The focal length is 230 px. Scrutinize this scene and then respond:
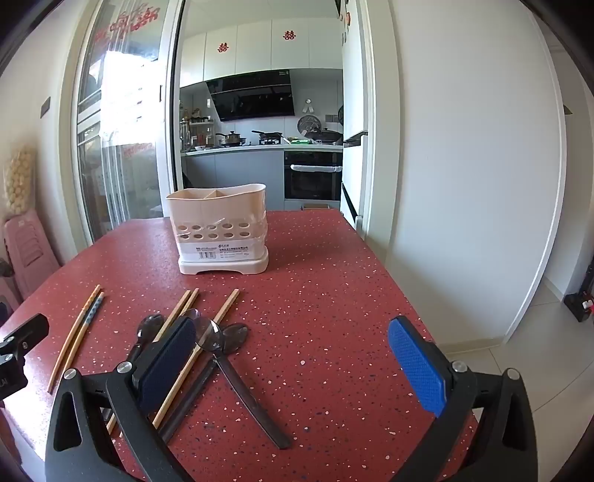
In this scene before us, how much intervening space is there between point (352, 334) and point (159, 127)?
2.627 ft

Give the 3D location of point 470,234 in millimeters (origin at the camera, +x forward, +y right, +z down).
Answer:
(519, 527, -56)

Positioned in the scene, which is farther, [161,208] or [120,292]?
[161,208]

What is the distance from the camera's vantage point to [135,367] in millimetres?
61

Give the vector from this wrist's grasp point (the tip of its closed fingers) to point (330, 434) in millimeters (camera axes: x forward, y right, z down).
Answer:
(5, 30, 105)

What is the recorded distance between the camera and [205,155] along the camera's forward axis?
198.2cm

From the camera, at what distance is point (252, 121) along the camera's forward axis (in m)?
2.222

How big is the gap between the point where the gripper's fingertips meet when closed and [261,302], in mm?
172

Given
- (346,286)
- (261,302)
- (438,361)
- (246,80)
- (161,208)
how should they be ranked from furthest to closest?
(246,80) → (161,208) → (346,286) → (261,302) → (438,361)

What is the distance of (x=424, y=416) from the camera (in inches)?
5.26

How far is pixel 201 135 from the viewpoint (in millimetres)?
2249

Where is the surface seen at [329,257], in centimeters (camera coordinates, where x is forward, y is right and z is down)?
(40.8, 6.9, 0.8)

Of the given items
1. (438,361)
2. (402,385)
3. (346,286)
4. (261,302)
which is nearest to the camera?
(438,361)

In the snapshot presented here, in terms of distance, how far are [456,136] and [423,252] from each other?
344 millimetres

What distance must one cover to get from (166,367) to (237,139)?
2431 mm

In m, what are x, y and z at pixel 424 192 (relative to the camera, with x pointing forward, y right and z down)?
(0.508, 0.349, -0.157)

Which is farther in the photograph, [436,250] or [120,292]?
[436,250]

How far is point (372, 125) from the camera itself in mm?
478

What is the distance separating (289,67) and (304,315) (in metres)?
2.235

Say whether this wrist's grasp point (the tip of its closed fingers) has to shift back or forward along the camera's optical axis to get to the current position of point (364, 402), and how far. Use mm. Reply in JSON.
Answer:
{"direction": "forward", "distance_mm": 29}

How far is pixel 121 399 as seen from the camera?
4.4 centimetres

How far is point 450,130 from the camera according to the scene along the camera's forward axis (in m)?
0.415

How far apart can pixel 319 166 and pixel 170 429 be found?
6.572 ft

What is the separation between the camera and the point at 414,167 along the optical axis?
0.487 m

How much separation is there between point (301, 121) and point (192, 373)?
8.256 feet

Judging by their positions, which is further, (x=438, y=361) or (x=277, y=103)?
(x=277, y=103)

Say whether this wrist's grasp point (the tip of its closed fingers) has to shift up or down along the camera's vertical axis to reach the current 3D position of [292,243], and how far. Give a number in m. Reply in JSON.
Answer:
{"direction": "up", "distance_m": 0.057}
